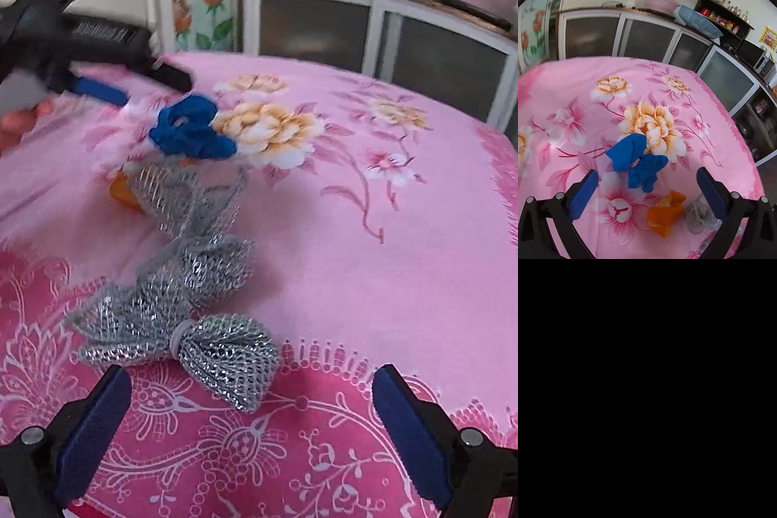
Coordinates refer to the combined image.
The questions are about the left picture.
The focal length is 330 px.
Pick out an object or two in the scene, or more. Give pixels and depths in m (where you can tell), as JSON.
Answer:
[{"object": "cloth-covered table", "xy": [494, 304], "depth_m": 0.193}, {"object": "blue glove", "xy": [188, 132], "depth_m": 0.278}, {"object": "orange wrapper", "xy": [121, 193]}, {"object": "silver mesh", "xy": [188, 315]}]

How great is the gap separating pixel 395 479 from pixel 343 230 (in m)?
0.169

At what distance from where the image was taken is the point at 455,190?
0.936 feet

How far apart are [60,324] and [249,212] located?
0.152 metres

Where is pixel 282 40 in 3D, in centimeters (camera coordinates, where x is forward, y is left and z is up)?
(95.6, -8.5, 75.6)

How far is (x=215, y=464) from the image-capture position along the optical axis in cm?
12.8

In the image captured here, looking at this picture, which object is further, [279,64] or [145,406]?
[279,64]

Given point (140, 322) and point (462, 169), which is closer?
point (140, 322)

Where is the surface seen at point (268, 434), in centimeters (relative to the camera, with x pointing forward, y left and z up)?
(13.9, -0.5, -8.2)

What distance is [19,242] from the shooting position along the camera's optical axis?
0.210m

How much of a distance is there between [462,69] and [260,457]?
116.5 cm

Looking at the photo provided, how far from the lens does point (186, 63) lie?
49.6cm

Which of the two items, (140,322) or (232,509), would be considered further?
(140,322)

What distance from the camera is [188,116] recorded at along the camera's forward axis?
0.280 meters

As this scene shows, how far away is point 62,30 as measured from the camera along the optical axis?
0.393 feet

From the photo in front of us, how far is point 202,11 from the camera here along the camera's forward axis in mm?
1662

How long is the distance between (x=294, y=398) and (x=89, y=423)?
103 millimetres

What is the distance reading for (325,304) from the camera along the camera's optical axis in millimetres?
191
